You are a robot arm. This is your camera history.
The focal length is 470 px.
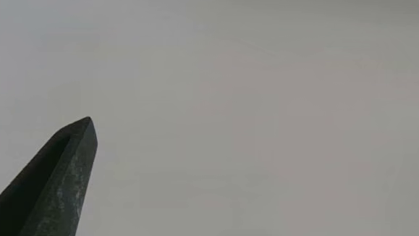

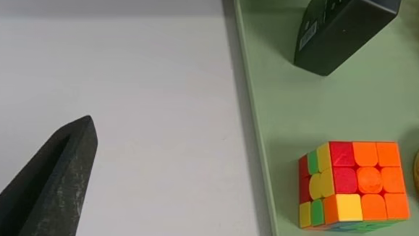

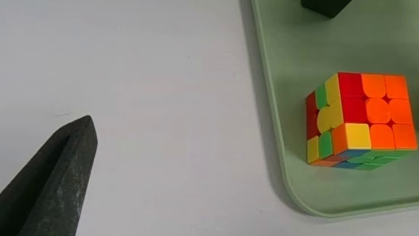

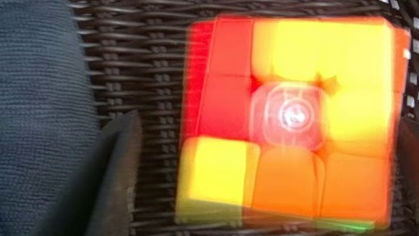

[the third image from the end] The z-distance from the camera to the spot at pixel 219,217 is 0.335 m.
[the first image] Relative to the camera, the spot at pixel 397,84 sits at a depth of 0.301 m.
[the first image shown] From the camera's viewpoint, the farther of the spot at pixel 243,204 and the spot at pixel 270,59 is the spot at pixel 270,59.
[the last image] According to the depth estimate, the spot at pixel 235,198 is 0.131 m from the camera.
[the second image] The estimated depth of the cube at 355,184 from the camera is 0.304 m.
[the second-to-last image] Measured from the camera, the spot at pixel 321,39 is 0.389 m away.
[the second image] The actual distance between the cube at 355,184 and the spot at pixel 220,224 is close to 0.099 m.
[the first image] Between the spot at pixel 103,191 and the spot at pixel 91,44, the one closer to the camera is the spot at pixel 103,191.
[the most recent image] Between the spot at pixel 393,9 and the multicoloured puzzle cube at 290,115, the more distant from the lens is the spot at pixel 393,9.
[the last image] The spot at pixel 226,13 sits 0.200 m from the camera.
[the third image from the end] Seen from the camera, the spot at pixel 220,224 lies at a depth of 0.334 m.
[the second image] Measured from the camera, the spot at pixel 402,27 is 0.436 m away.
